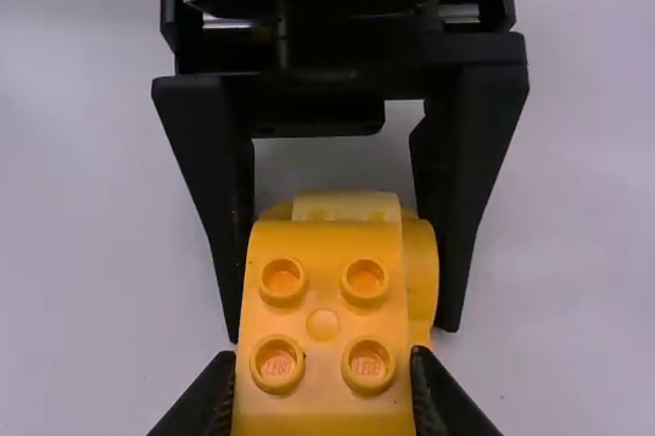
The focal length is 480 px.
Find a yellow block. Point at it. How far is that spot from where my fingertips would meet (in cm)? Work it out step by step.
Where the fingertips would meet: pixel (321, 376), depth ≈ 9.5 cm
Yellow block: pixel (342, 286), depth ≈ 9.0 cm
Ahead = object depth - fingertip depth = 9.0 - 9.5 = -0.5 cm
Right of the fingertips ≈ 0.4 cm
Down from the fingertips ≈ -1.9 cm
Total distance = sqrt(ahead^2 + right^2 + down^2) = sqrt((-0.5)^2 + 0.4^2 + (-1.9)^2) = 2.0 cm
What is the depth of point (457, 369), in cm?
15.0
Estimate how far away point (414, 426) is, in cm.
8.0
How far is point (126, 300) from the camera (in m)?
0.163
